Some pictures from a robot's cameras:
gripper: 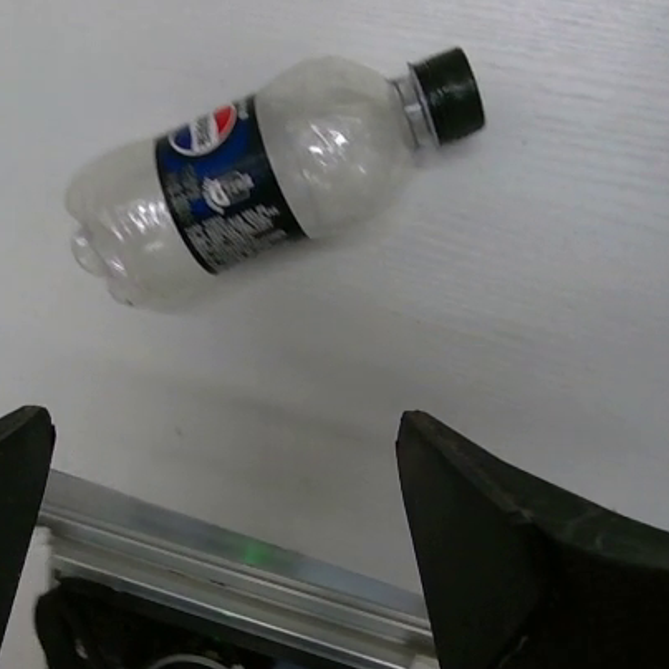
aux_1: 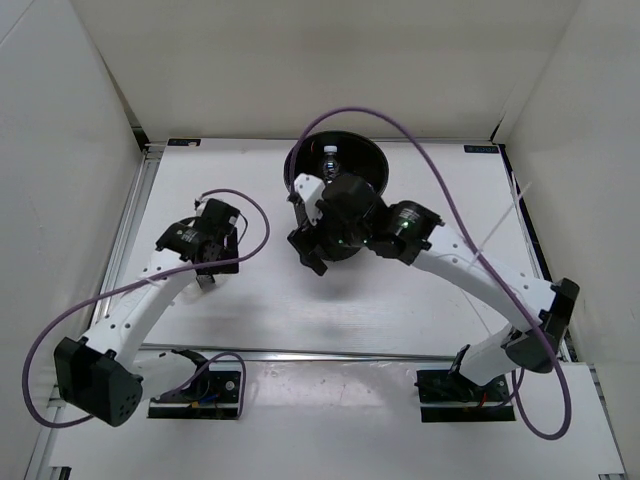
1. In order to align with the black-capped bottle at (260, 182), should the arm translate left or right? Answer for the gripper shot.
Right
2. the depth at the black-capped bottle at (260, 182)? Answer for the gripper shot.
Approx. 21.9 centimetres
